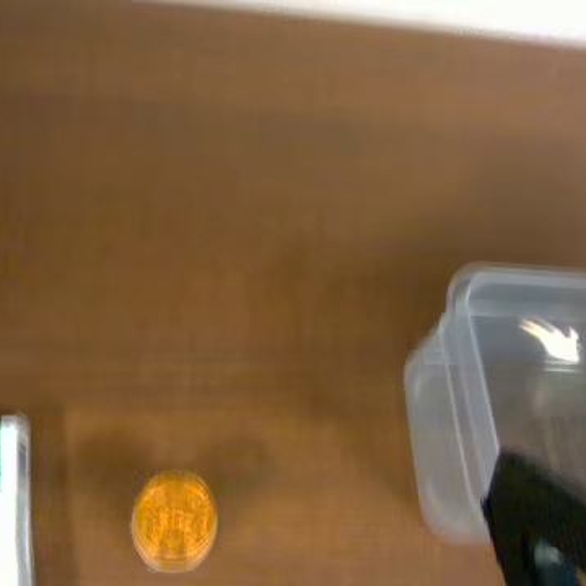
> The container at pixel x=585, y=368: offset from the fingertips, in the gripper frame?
right by 245 millimeters / down by 138 millimeters / forward by 240 millimeters
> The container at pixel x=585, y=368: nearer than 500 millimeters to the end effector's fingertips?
yes
